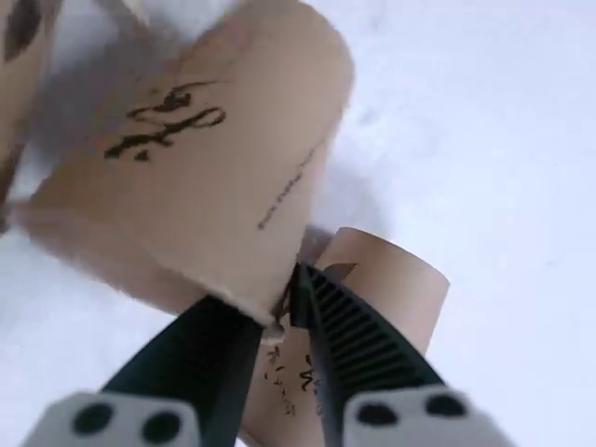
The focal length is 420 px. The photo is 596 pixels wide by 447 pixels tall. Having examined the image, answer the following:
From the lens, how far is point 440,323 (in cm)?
25.8

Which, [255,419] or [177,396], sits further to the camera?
[255,419]

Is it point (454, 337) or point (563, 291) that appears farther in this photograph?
point (563, 291)

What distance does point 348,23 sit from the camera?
18.7 centimetres

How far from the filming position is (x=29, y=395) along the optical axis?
6.28 inches

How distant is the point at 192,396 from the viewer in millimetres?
83

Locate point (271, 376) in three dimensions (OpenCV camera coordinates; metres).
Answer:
(-0.008, 0.058, 0.155)

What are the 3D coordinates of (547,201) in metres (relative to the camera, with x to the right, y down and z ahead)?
(0.168, -0.010, 0.282)

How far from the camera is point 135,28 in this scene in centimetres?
15.0

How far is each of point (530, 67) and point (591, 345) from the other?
24.4cm

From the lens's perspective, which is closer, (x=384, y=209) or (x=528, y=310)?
(x=384, y=209)

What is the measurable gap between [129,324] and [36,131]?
3.15 inches

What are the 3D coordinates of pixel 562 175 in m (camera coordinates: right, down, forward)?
(0.180, -0.028, 0.284)

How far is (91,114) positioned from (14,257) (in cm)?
5.7

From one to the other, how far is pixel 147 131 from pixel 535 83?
24.1cm

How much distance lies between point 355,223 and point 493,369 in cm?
16.6

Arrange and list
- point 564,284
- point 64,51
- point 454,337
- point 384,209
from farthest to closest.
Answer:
point 564,284 > point 454,337 > point 384,209 > point 64,51

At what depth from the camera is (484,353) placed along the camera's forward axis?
28.3cm

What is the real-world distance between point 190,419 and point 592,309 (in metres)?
0.370

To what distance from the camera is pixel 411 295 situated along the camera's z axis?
16.3 centimetres

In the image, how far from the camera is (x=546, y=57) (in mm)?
252

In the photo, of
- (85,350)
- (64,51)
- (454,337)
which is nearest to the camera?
(64,51)

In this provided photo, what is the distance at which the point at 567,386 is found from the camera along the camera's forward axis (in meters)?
0.342
